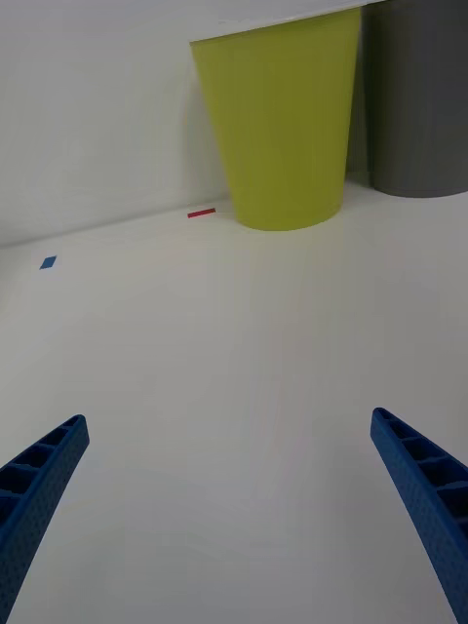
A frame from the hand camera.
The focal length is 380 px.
Point (111, 75) sits 0.533 meters from the camera.
Depth-wise, the gray bin at (420, 98) exceeds point (137, 388) by 0.127 meters.
Relative to the camera, the light green bin at (283, 128) sits at a depth of 0.437 meters.
Along the camera's viewing axis, point (173, 71) is 0.540 meters out.
The distance from the light green bin at (283, 128) to the gray bin at (420, 98) is 0.176 meters.
